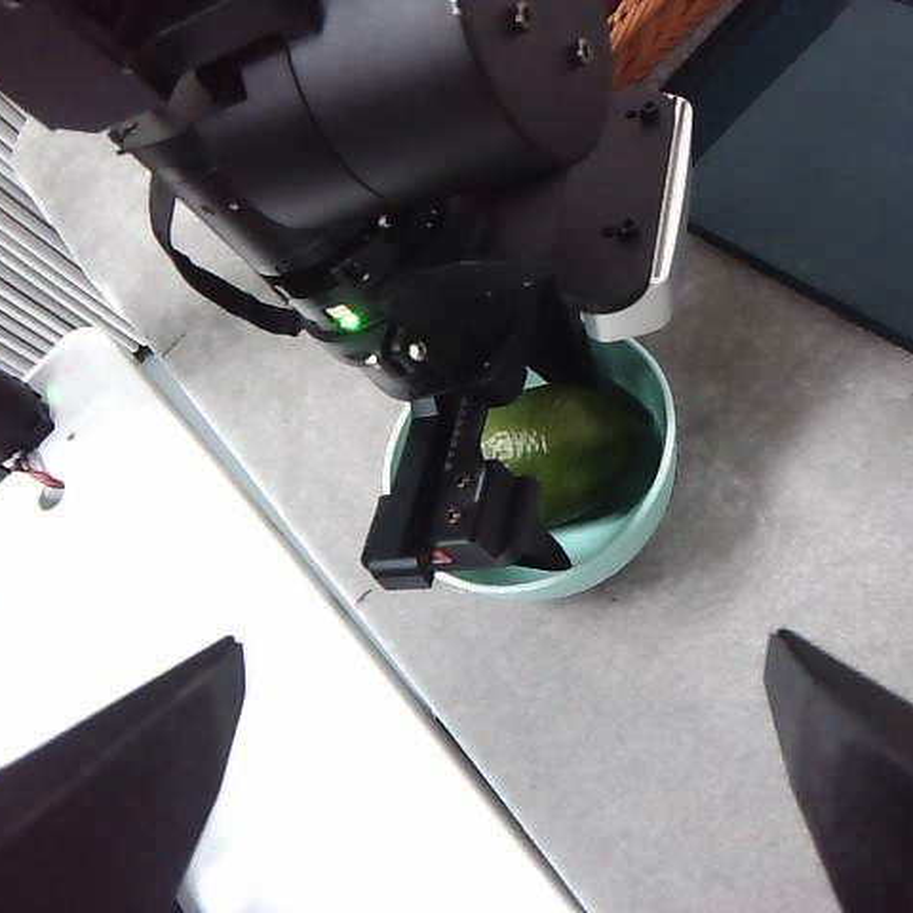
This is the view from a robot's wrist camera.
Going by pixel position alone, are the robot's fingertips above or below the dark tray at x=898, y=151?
below
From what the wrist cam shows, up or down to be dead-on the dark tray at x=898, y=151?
up
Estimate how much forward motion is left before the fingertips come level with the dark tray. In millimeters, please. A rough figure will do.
296
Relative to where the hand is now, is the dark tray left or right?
right
